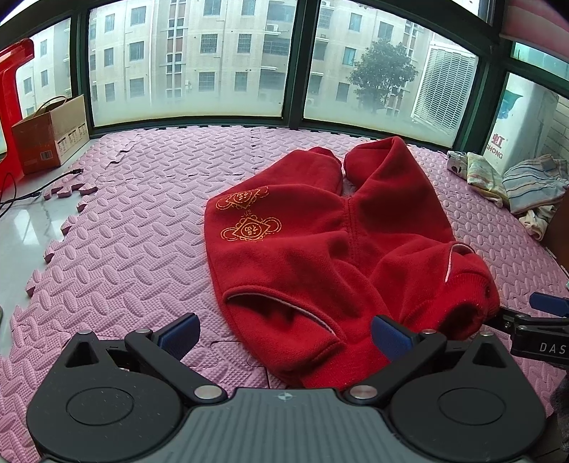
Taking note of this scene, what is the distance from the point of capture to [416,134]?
765 mm

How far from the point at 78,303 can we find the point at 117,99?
0.647 m

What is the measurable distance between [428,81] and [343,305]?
0.806 meters

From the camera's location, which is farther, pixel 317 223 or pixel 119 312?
pixel 317 223

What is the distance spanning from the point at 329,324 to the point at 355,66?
2.309 feet

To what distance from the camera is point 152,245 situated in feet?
0.893

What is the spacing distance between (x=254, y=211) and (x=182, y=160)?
0.254m

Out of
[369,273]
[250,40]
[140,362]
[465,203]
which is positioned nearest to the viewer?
[140,362]

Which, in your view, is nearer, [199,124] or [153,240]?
[153,240]

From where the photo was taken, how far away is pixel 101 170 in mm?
412

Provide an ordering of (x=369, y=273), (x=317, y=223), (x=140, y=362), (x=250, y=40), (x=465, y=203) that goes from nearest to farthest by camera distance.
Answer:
(x=140, y=362) → (x=369, y=273) → (x=317, y=223) → (x=465, y=203) → (x=250, y=40)

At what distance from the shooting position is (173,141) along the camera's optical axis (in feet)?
1.701

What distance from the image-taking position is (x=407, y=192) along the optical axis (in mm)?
320

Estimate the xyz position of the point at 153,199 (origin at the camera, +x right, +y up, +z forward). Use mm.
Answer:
(-185, 47, 343)

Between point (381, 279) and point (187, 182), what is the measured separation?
0.313 meters

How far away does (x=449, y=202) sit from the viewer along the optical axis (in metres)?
0.452

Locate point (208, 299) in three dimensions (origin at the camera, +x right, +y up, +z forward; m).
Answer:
(-0.067, -0.059, 0.224)

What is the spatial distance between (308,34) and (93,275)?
2.158ft

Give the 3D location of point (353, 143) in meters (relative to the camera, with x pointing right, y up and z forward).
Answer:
(0.170, 0.220, 0.626)

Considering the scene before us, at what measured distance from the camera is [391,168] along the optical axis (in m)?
0.329

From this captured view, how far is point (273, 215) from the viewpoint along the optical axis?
283 mm

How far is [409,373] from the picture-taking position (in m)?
0.063
